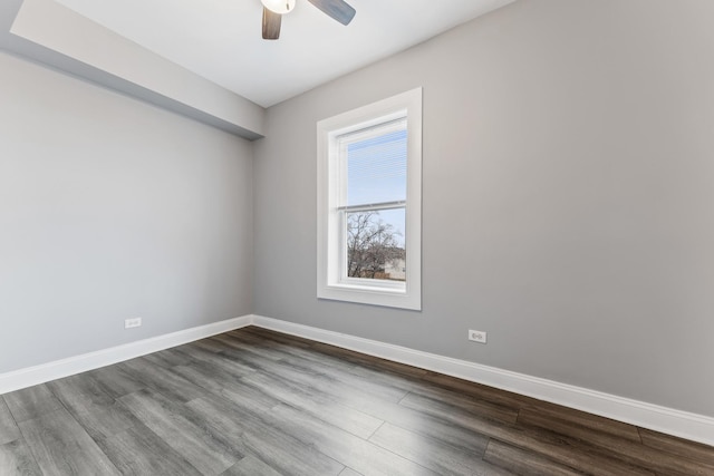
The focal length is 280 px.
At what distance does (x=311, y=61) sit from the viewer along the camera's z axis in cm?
277

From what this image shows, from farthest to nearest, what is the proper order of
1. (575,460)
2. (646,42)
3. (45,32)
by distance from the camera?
(45,32) → (646,42) → (575,460)

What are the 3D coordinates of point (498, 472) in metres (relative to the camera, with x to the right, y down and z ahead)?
(0.67, 1.12, 1.33)

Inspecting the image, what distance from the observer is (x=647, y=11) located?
65.9 inches

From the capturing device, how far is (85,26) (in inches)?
86.4

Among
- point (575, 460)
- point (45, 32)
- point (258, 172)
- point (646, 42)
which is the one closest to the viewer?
point (575, 460)

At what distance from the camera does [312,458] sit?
1420mm

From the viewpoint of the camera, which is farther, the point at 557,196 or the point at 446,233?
the point at 446,233

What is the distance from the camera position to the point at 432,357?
2.43 meters

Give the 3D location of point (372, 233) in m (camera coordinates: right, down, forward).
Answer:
(0.16, -0.05, 3.05)

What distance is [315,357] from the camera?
2707 mm

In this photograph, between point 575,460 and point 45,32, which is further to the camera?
point 45,32

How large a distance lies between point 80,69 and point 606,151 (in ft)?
13.1

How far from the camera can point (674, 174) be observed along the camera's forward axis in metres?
1.61

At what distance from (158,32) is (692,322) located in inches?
169

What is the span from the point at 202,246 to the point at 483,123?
3.20 metres

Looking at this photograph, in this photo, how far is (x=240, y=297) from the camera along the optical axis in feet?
12.2

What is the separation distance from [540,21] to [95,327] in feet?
14.3

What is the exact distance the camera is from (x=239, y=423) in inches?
67.2

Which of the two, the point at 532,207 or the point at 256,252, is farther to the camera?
the point at 256,252

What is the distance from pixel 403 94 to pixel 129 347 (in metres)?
3.52

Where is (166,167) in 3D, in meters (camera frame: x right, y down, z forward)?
(-2.03, -0.75, 2.98)

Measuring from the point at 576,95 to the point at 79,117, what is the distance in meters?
3.90
